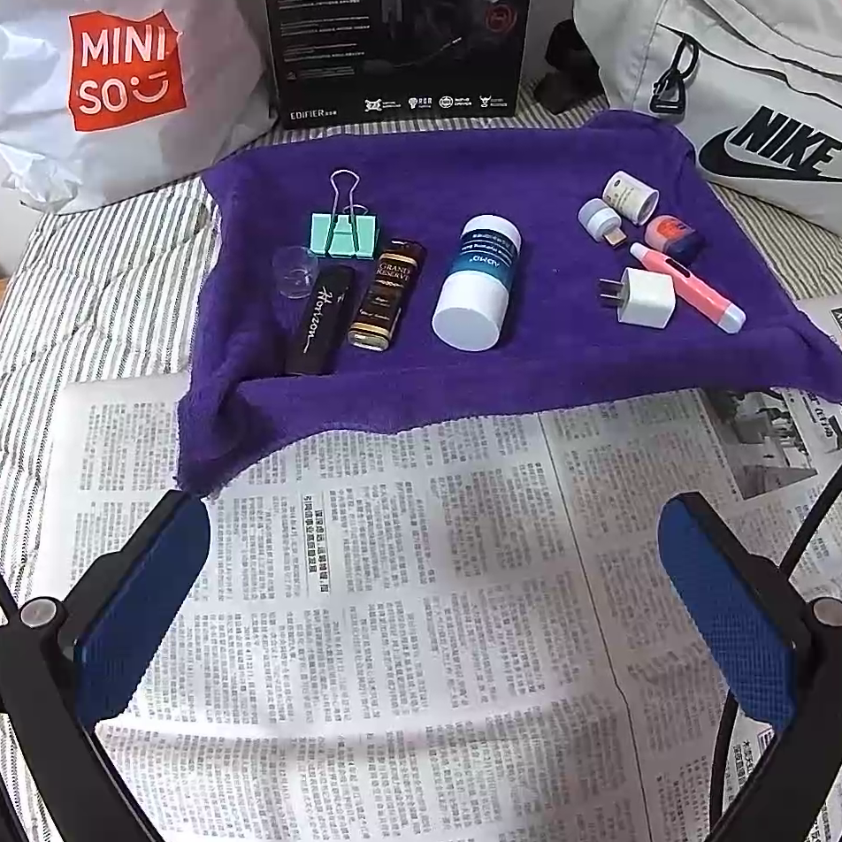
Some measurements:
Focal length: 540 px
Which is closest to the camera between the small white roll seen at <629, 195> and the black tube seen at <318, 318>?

black tube

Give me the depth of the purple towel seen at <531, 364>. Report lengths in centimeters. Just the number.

25.2

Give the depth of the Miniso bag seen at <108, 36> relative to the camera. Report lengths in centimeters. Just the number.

26.9

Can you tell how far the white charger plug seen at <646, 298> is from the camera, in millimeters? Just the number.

292

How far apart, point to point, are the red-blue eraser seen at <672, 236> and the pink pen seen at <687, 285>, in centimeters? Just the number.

3.9

